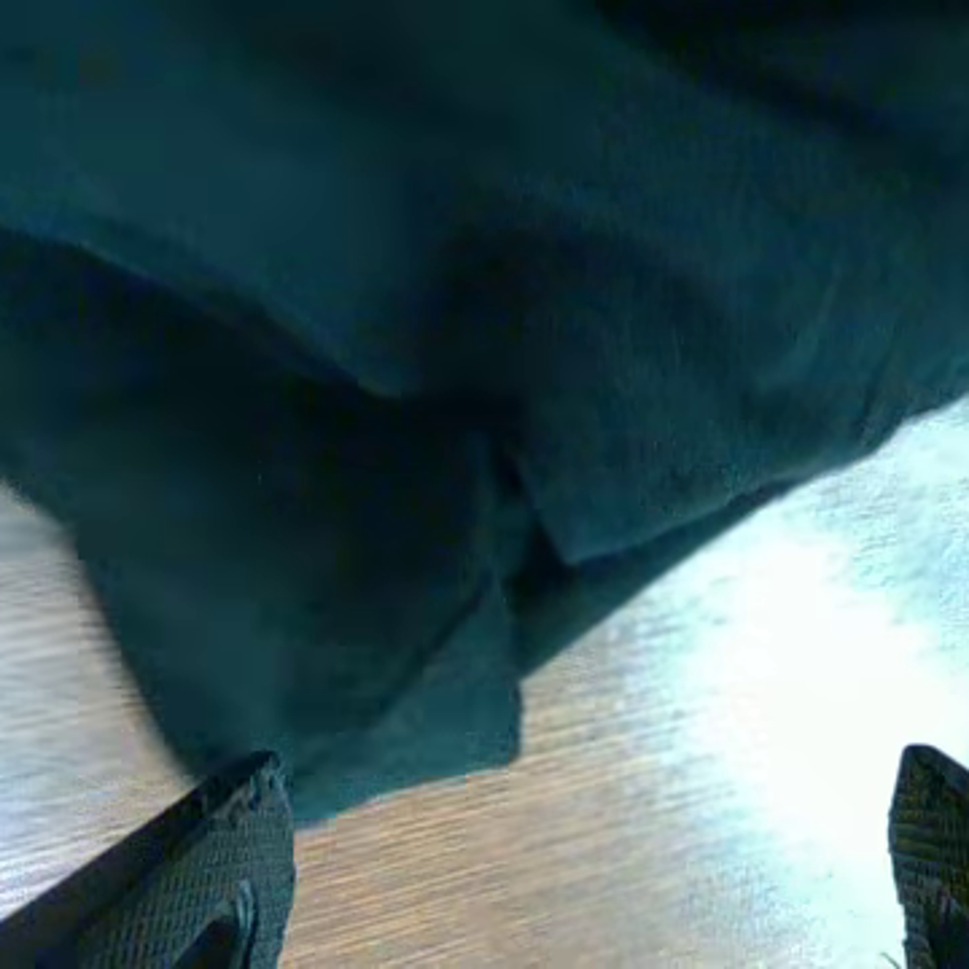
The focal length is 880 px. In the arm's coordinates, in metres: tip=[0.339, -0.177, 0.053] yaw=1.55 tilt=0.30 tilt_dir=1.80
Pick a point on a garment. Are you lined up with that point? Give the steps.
Garment: pixel (399, 294)
Going straight down, the gripper lands at: (493, 564)
Error right in the picture ≈ -0.012 m
Error up in the picture ≈ 0.045 m
Picture right, in the arm's axes = (cos(yaw), sin(yaw)) = (cos(1.55), sin(1.55)) = (0.021, 1.000)
Picture up, in the arm's axes = (-sin(yaw), cos(yaw)) = (-1.000, 0.021)
Move = error right · picture right + error up · picture up = -0.012 · (0.021, 1.000) + 0.045 · (-1.000, 0.021) = (-0.045, -0.011) m
New position = tip + move = (0.339, -0.177) + (-0.045, -0.011) = (0.294, -0.188) m
Distance to move = √((-0.045)² + (-0.011)²) = 0.046 m
Lined up (within 0.02 m)? 0.046 ≥ 0.02, so no
